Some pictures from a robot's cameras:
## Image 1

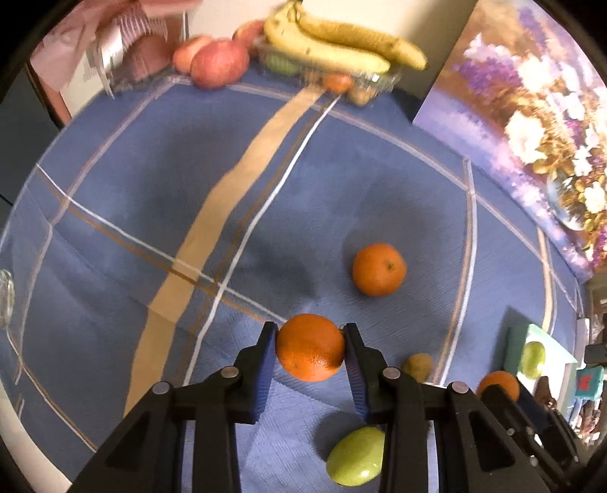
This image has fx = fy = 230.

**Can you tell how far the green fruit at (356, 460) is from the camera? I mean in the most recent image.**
Roughly 11.1 cm.

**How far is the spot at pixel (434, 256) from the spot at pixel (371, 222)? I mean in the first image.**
Roughly 6.8 cm.

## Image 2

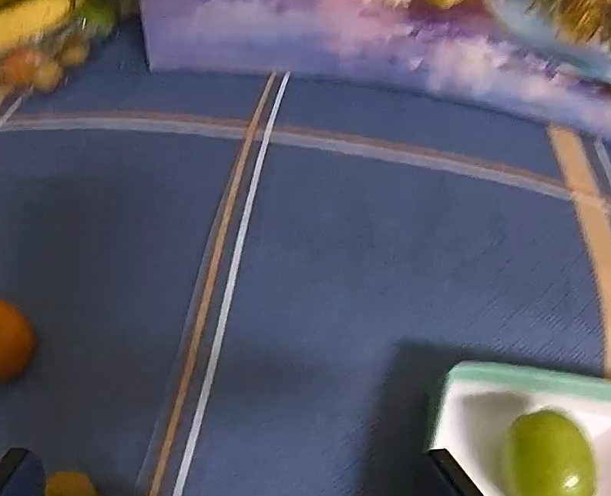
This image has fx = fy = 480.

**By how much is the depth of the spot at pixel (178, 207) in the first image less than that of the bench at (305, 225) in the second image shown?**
7.0 cm.

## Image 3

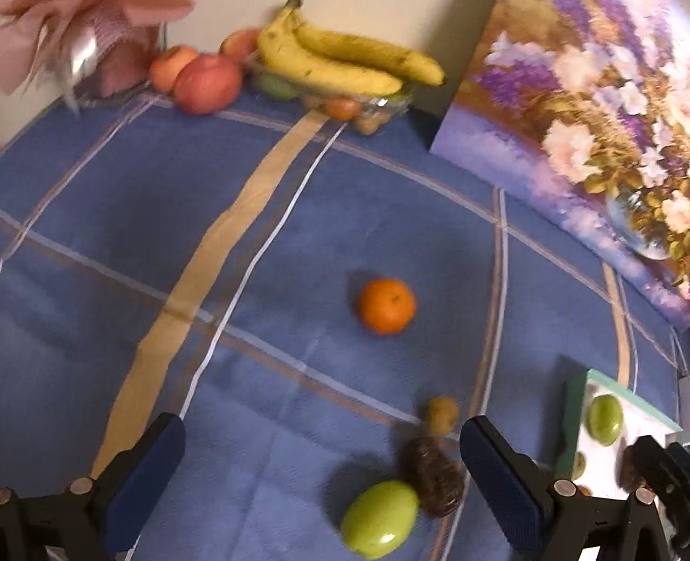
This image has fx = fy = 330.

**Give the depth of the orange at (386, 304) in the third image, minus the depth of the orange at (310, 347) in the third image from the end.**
11.5 cm.

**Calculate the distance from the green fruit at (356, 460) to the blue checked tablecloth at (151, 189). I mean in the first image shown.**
Roughly 26.8 cm.

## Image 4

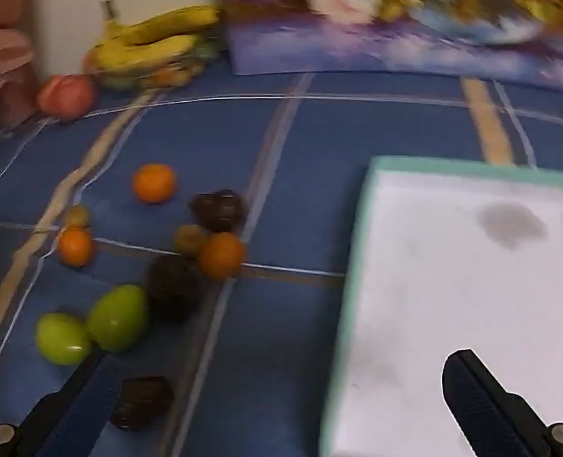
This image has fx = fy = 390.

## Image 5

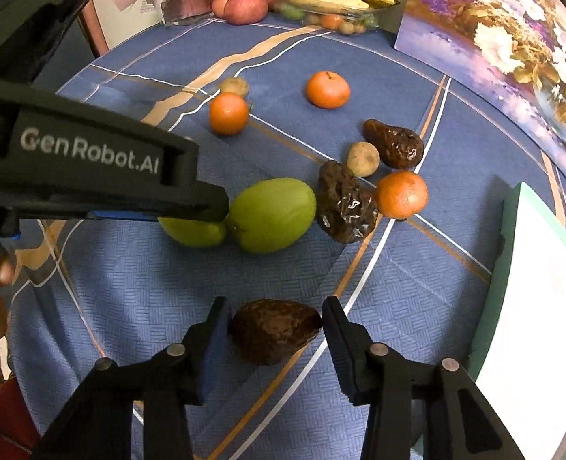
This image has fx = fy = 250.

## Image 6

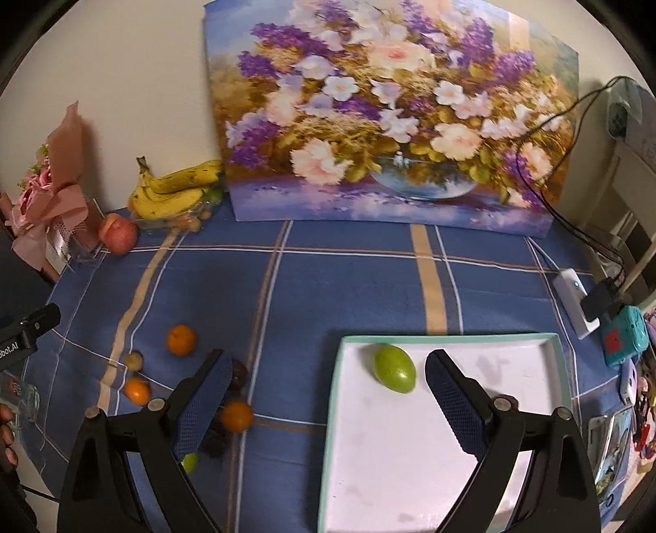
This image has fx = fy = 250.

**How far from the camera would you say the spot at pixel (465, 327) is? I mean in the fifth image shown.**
Roughly 12.5 cm.

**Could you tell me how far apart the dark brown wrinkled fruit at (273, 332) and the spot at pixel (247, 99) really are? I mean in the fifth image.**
Roughly 20.4 cm.

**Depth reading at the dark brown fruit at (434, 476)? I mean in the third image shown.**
Roughly 16.9 cm.

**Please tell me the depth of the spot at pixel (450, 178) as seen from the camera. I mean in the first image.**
Roughly 22.5 cm.

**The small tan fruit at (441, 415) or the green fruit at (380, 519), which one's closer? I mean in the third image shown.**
The green fruit.

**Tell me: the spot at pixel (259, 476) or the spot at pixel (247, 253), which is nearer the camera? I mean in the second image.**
The spot at pixel (259, 476).

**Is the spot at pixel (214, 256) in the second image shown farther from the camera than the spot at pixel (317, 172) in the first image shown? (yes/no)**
Yes.

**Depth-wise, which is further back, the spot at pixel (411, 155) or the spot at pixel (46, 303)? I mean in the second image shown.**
The spot at pixel (411, 155).

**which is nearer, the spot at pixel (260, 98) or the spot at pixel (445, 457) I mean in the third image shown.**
The spot at pixel (445, 457).

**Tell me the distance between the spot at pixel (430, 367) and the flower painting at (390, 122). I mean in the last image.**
Roughly 31.4 cm.

